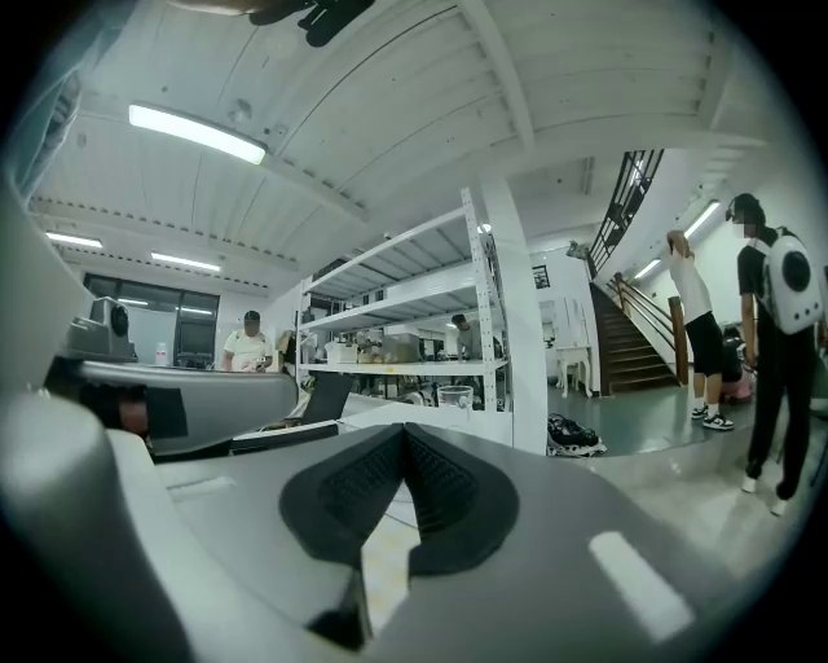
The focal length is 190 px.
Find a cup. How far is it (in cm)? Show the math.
Position in the image: (454, 395)
Endpoints: (437, 398), (472, 398)
Apparent size = 472 − 437 = 35 px
Physical size ≈ 7.5 cm
Distance = focal length × physical size ÷ apparent size = 190 × 7.5 ÷ 35 = 40.7 cm
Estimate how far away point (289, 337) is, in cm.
423.4
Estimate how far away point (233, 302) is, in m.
3.524
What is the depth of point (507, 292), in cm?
117.9
